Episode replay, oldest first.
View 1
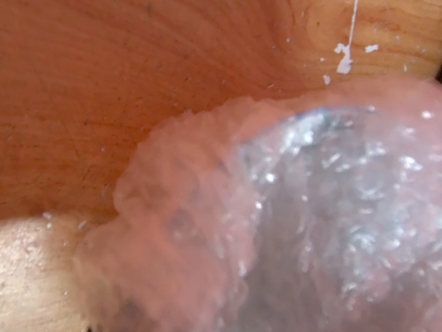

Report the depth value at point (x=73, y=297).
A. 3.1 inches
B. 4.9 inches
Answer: B. 4.9 inches
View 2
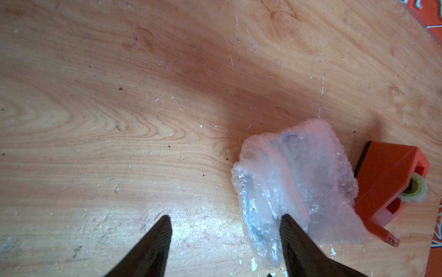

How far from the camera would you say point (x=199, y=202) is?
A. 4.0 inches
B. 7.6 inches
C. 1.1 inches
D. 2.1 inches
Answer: B. 7.6 inches
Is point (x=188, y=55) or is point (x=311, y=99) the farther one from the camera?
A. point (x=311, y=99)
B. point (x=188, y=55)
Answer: A. point (x=311, y=99)
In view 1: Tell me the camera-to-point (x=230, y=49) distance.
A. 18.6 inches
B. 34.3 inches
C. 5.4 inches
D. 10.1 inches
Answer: C. 5.4 inches
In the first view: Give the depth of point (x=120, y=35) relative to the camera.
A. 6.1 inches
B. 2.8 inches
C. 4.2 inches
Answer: C. 4.2 inches
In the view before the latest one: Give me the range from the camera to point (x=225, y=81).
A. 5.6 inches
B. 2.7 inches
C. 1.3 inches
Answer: A. 5.6 inches
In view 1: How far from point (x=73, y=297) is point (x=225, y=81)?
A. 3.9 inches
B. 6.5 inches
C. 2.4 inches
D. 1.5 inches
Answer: A. 3.9 inches
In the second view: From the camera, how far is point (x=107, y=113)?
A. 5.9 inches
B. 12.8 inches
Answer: A. 5.9 inches
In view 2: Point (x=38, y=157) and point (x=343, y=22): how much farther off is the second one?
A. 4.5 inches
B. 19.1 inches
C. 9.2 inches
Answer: A. 4.5 inches
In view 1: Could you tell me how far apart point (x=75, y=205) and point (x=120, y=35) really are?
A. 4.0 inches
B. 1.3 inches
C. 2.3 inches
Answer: C. 2.3 inches
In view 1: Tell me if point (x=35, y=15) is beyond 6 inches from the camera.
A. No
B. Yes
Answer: A. No
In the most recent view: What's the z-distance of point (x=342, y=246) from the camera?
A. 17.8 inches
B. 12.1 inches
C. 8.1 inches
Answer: B. 12.1 inches
